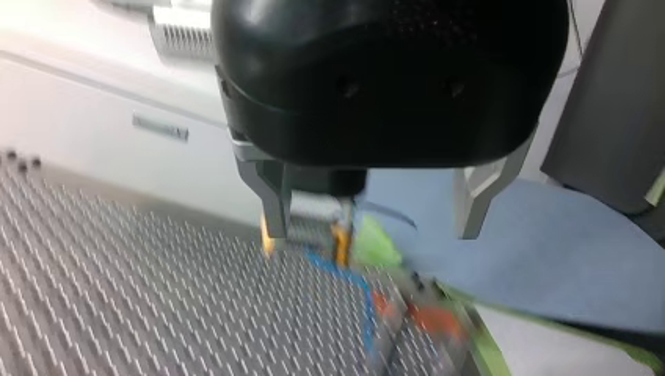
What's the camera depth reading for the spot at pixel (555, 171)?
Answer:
Around 127cm.
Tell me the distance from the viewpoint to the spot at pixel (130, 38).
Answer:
101cm from the camera.
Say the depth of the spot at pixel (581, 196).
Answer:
Somewhere near 111cm.
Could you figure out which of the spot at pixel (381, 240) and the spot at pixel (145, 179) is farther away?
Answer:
The spot at pixel (145, 179) is the farther one.
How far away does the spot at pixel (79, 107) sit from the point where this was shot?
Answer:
It's 101cm away.
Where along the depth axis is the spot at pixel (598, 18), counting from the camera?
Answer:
It's roughly 122cm from the lens.
